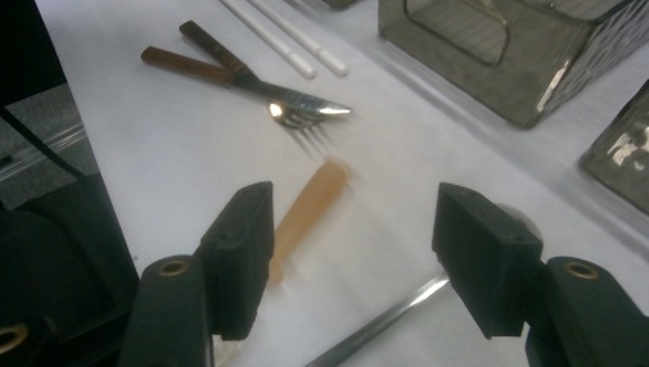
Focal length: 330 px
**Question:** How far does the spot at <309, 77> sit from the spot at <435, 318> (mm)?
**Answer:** 196

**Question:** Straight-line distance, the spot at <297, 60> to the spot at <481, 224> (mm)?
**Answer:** 239

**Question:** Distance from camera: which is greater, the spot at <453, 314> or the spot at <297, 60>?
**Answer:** spot at <297, 60>

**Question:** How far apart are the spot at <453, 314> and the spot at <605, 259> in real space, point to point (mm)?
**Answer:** 85

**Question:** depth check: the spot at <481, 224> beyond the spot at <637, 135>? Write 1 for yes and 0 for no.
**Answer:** 0

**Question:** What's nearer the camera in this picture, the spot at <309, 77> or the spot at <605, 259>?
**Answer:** spot at <605, 259>

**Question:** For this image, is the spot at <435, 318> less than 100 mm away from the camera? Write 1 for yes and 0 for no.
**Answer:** 0

